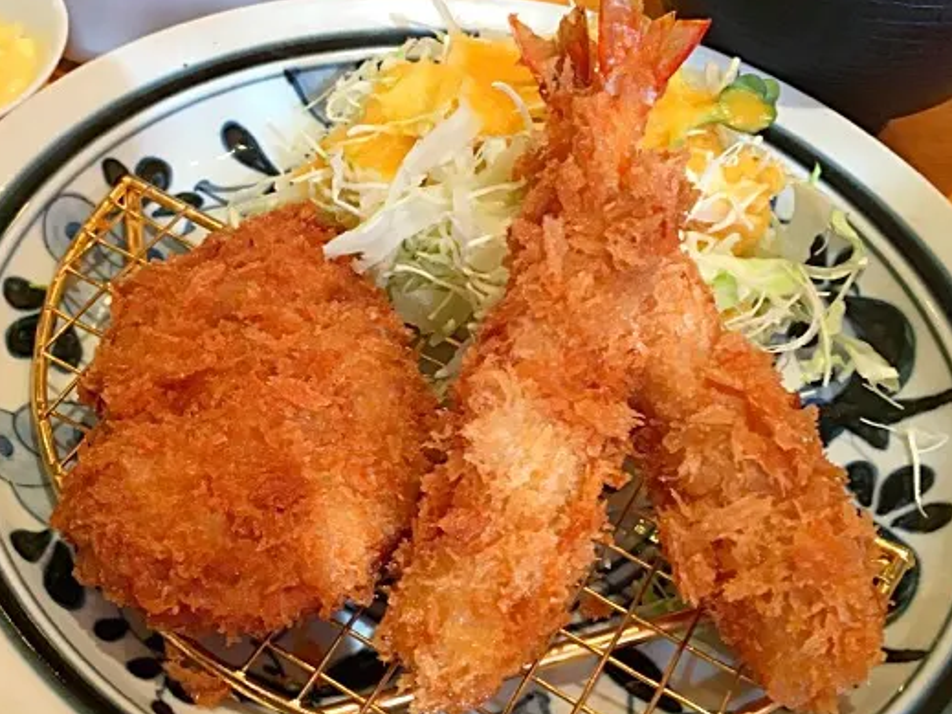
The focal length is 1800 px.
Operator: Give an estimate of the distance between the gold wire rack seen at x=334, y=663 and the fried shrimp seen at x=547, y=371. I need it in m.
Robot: Roughly 0.069 meters in a straight line.
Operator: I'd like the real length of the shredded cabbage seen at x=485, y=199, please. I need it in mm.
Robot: It measures roughly 129 millimeters.
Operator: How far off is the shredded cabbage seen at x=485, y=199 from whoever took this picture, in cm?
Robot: The camera is 39.5 centimeters from the shredded cabbage seen at x=485, y=199.
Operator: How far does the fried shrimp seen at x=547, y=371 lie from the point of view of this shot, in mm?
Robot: It's 345 millimeters away.
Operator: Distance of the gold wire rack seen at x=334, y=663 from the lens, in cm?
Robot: Estimated at 34.0 centimeters.
